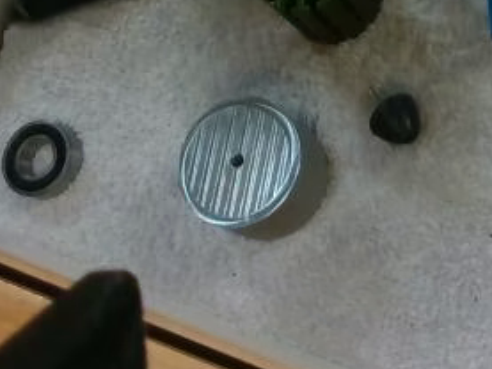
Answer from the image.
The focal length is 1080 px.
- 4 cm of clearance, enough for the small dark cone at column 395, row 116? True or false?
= True
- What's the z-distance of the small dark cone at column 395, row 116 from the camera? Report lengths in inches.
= 15.7
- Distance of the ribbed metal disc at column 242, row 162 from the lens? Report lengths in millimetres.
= 394
